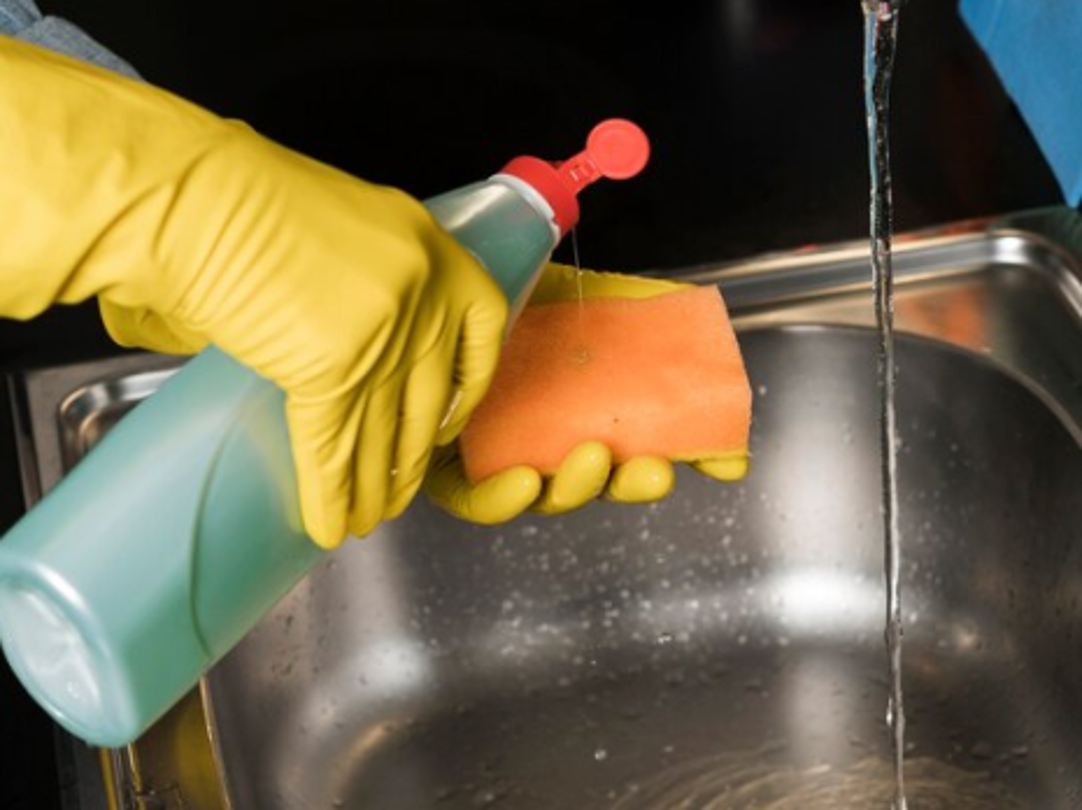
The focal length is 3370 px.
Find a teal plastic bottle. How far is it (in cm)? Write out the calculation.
Position in the image: (217, 496)
Edges: (22, 678), (617, 119)
Size in the image = √((617 − 22)² + (678 − 119)²) = 816 px
Physical size ≈ 25.0 cm
Distance = focal length × physical size / size in the image = 3370 × 25.0 / 816 = 103.2 cm
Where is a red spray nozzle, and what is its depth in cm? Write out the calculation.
Position in the image: (585, 168)
Edges: (536, 192), (650, 138)
Size in the image = √((650 − 536)² + (192 − 138)²) = 126 px
Physical size ≈ 4.2 cm
Distance = focal length × physical size / size in the image = 3370 × 4.2 / 126 = 112.3 cm
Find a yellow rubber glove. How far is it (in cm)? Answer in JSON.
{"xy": [212, 259], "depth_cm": 100.1}
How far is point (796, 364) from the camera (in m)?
1.453
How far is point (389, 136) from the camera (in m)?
1.565
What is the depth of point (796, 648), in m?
1.483
